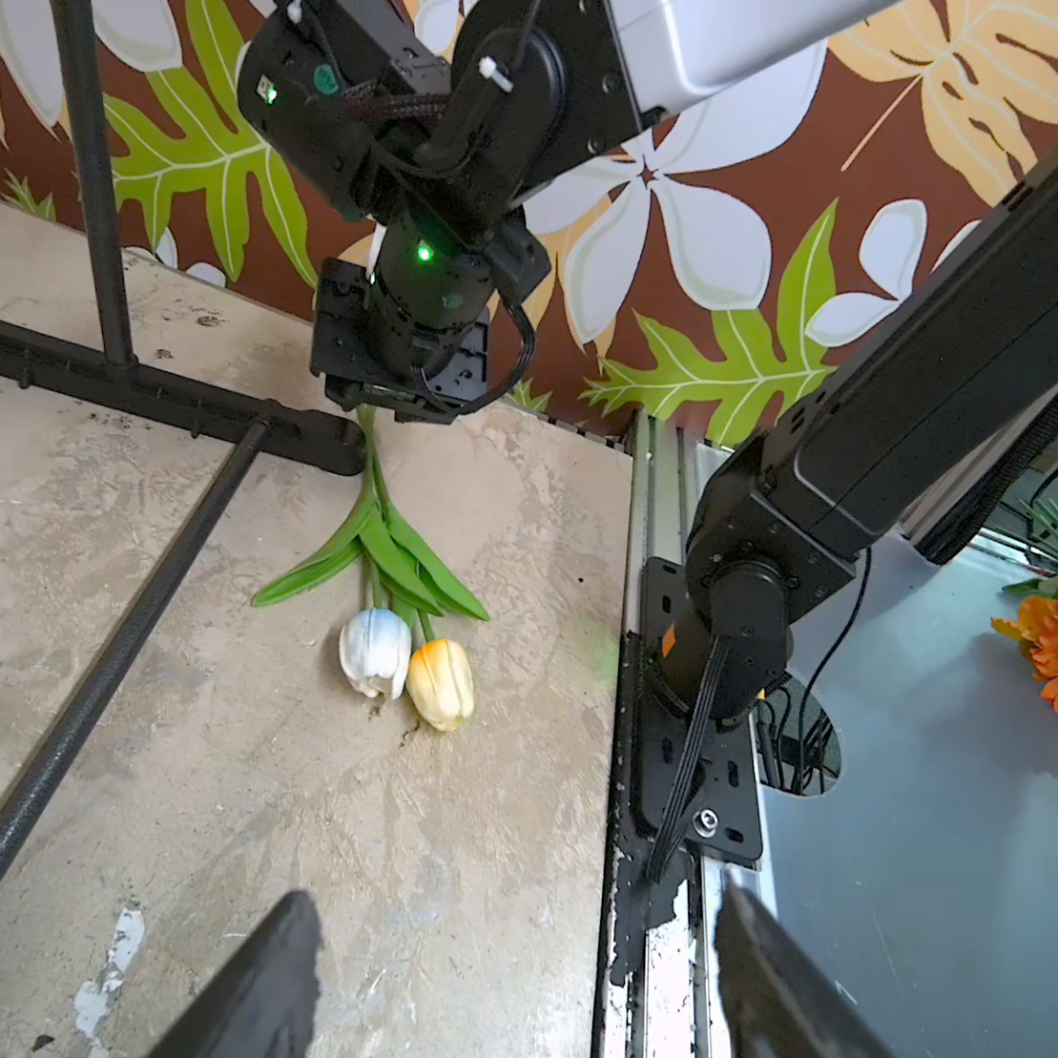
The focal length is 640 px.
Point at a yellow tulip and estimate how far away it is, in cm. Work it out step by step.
Pixel: (440, 681)
Opposite edges: (423, 646), (463, 722)
Size in pixels = √((463 − 423)² + (722 − 646)²) = 86 px
True size ≈ 4.2 cm
Distance from the camera = focal length × true size ÷ size in pixels = 640 × 4.2 ÷ 86 = 31.3 cm
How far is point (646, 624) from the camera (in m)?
0.424
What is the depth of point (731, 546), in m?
0.307
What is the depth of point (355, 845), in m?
0.288
